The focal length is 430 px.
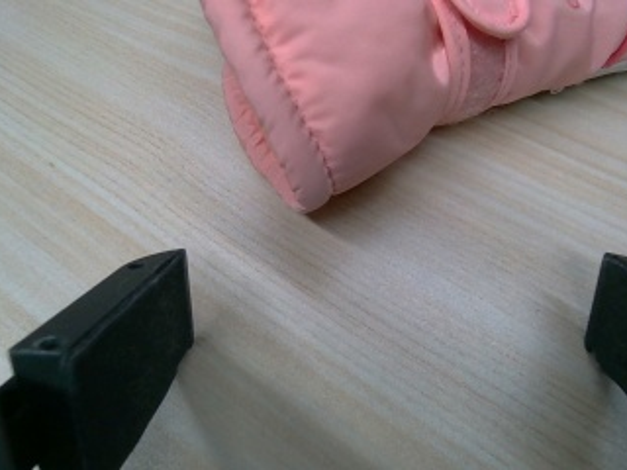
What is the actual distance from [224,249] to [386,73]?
60mm

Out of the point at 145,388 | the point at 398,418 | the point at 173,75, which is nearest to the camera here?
the point at 145,388

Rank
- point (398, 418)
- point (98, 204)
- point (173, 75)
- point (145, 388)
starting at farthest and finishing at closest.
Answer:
point (173, 75)
point (98, 204)
point (398, 418)
point (145, 388)

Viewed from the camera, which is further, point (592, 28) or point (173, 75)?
point (173, 75)

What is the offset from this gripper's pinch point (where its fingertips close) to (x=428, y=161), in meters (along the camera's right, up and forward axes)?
(0.016, 0.030, 0.010)

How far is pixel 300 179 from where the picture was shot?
0.090m

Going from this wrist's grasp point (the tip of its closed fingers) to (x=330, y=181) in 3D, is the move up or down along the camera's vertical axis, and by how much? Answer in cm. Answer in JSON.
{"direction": "up", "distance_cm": 2.0}

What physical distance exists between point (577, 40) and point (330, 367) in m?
0.103

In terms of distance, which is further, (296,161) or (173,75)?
(173,75)

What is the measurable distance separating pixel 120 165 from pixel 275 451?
0.295 feet

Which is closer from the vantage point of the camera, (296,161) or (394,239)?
(296,161)

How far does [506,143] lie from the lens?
0.122 metres

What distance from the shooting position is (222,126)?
13.2 centimetres

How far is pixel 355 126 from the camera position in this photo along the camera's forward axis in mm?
89

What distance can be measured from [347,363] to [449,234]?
4.3 centimetres

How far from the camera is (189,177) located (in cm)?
12.5

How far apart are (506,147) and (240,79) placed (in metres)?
0.080

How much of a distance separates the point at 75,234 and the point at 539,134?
135mm

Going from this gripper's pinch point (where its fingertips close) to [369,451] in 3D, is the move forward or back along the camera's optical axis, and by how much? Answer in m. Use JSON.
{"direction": "back", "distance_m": 0.022}

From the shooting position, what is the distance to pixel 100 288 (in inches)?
2.76

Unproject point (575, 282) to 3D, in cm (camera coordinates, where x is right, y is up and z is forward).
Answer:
(6.6, -1.2, 10.2)

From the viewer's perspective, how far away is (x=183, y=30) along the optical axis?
15.3 cm

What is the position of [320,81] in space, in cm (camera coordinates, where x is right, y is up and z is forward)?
(0.2, 3.1, 8.5)

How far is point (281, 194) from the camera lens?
0.358 ft

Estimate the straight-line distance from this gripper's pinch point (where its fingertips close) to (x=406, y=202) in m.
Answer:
0.020

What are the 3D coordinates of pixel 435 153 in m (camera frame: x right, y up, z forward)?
(0.036, 0.024, 0.122)

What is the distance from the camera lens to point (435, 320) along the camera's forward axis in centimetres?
10.1
